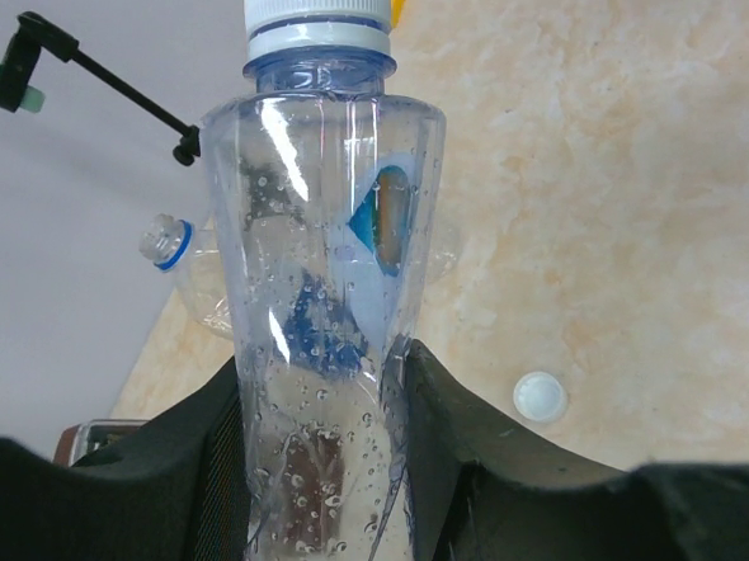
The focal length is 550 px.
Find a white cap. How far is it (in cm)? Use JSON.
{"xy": [363, 3], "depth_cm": 10.6}
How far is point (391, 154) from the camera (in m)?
0.103
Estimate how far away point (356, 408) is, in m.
0.110
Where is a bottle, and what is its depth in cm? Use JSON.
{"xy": [323, 149], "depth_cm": 9.8}
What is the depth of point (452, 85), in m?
0.535
